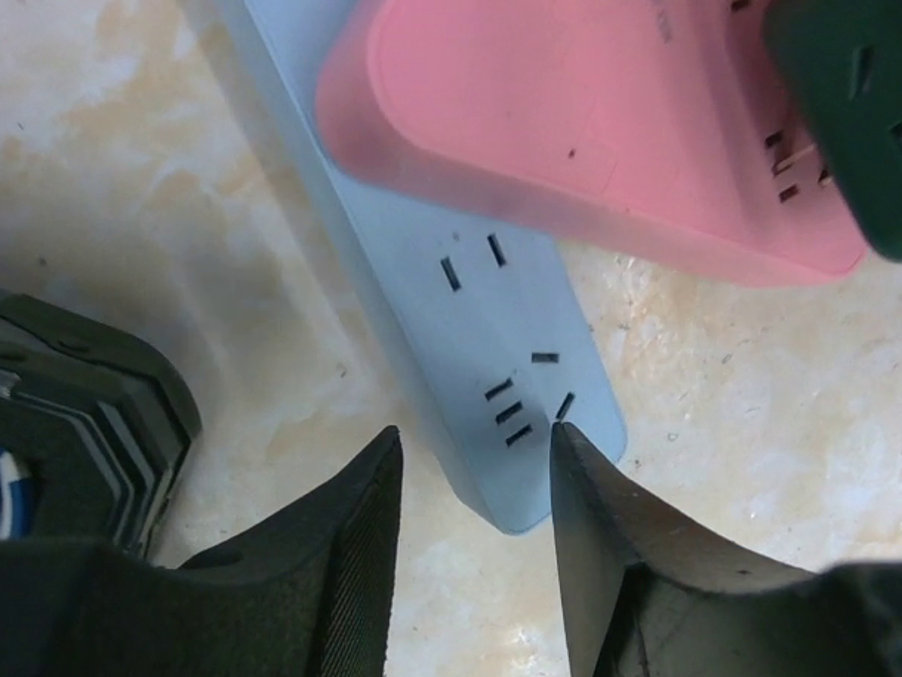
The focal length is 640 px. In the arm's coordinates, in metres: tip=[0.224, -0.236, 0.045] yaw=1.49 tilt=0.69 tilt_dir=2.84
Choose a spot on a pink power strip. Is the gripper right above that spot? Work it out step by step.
Pink power strip: pixel (585, 119)
Going straight down, the gripper lands at: (479, 438)
Error right in the picture ≈ 0.016 m
Error up in the picture ≈ 0.067 m
Picture right, in the arm's axes = (cos(yaw), sin(yaw)) = (cos(1.49), sin(1.49)) = (0.081, 0.997)
Picture up, in the arm's axes = (-sin(yaw), cos(yaw)) = (-0.997, 0.081)
Move = error right × picture right + error up × picture up = 0.016 × (0.081, 0.997) + 0.067 × (-0.997, 0.081) = (-0.066, 0.021) m
Goal = tip + move = (0.224, -0.236) + (-0.066, 0.021) = (0.158, -0.215) m
Distance to move = √((-0.066)² + 0.021²) = 0.069 m
Lined up (within 0.02 m)? 0.069 ≥ 0.02, so no
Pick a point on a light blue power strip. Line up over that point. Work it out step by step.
Light blue power strip: pixel (458, 277)
Going straight down, the gripper lands at: (479, 438)
Error right in the picture ≈ -0.005 m
Error up in the picture ≈ 0.038 m
Picture right, in the arm's axes = (cos(yaw), sin(yaw)) = (cos(1.49), sin(1.49)) = (0.081, 0.997)
Picture up, in the arm's axes = (-sin(yaw), cos(yaw)) = (-0.997, 0.081)
Move = error right × picture right + error up × picture up = -0.005 × (0.081, 0.997) + 0.038 × (-0.997, 0.081) = (-0.038, -0.002) m
Goal = tip + move = (0.224, -0.236) + (-0.038, -0.002) = (0.186, -0.238) m
Distance to move = √((-0.038)² + (-0.002)²) = 0.038 m
Already lined up (within 0.02 m)? 0.038 ≥ 0.02, so no
